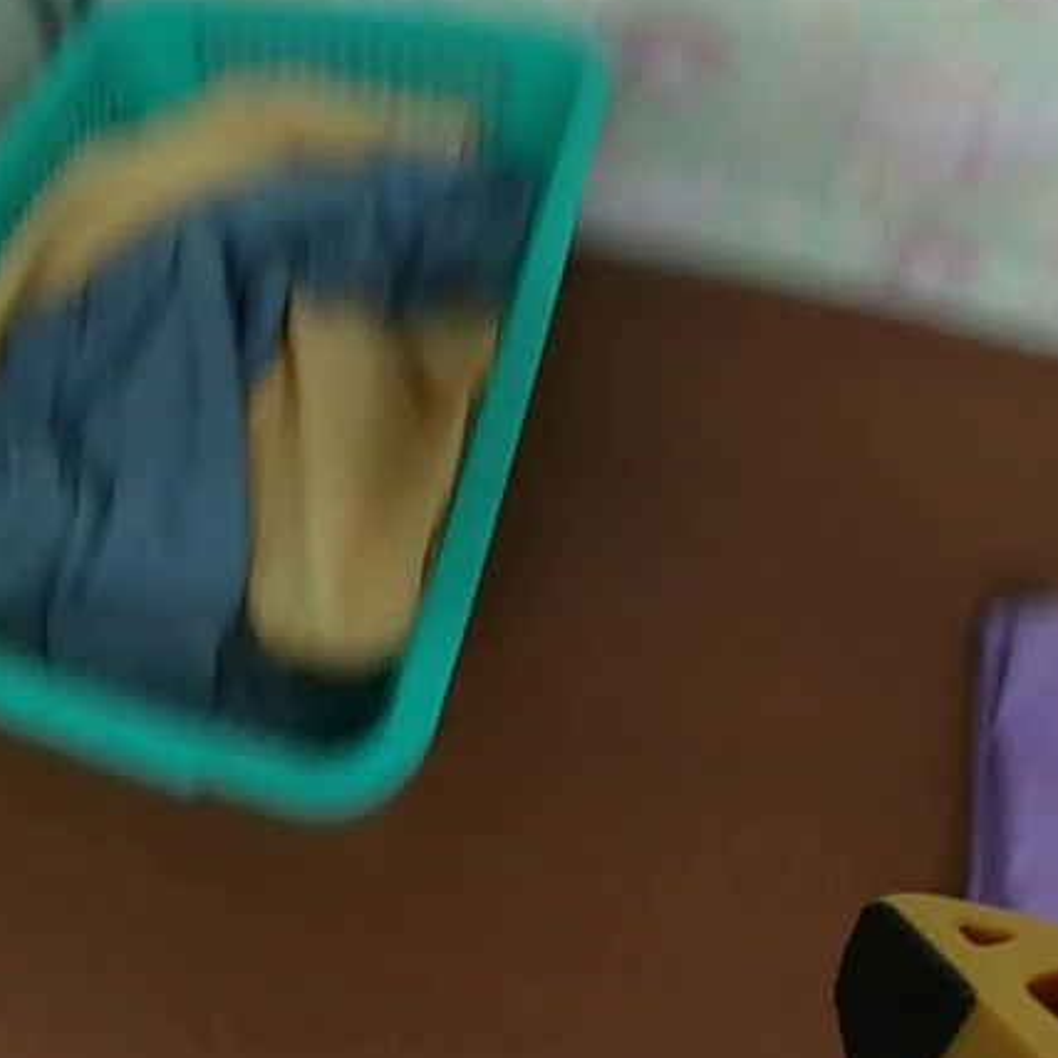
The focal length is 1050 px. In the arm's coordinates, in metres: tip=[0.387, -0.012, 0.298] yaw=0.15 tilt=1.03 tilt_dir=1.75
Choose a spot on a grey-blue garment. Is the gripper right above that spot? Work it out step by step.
Grey-blue garment: at (130, 459)
Spot straight below the gripper: (466, 1002)
Offset right in the image: about -0.129 m
Offset up in the image: about 0.202 m
Image right, in the arm's axes = (cos(yaw), sin(yaw)) = (cos(0.15), sin(0.15)) = (0.989, 0.149)
Image up, in the arm's axes = (-sin(yaw), cos(yaw)) = (-0.149, 0.989)
Move = offset right * image right + offset up * image up = -0.129 * (0.989, 0.149) + 0.202 * (-0.149, 0.989) = (-0.158, 0.181) m
Target = tip + move = (0.387, -0.012) + (-0.158, 0.181) = (0.229, 0.169) m
Distance to move = sqrt((-0.158)^2 + 0.181^2) = 0.240 m
Lined up (within 0.02 m)? 0.240 >= 0.02, so no
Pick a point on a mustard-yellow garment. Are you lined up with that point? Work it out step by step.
Mustard-yellow garment: at (340, 459)
Spot straight below the gripper: (466, 1002)
Offset right in the image: about -0.042 m
Offset up in the image: about 0.190 m
Image right, in the arm's axes = (cos(yaw), sin(yaw)) = (cos(0.15), sin(0.15)) = (0.989, 0.149)
Image up, in the arm's axes = (-sin(yaw), cos(yaw)) = (-0.149, 0.989)
Move = offset right * image right + offset up * image up = -0.042 * (0.989, 0.149) + 0.190 * (-0.149, 0.989) = (-0.070, 0.182) m
Target = tip + move = (0.387, -0.012) + (-0.070, 0.182) = (0.317, 0.170) m
Distance to move = sqrt((-0.070)^2 + 0.182^2) = 0.195 m
Lined up (within 0.02 m)? 0.195 >= 0.02, so no
